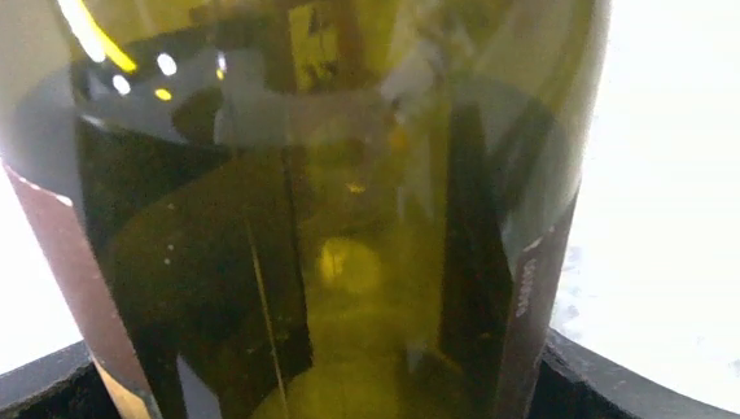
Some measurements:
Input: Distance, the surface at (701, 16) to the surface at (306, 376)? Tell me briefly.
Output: That's roughly 461 millimetres.
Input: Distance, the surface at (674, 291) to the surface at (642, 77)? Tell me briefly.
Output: That's roughly 171 millimetres.
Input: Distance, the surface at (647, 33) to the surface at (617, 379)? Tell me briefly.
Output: That's roughly 422 millimetres.
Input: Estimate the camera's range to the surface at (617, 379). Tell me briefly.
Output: 91 millimetres.
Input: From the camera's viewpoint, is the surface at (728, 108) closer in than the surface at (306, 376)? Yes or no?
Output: no
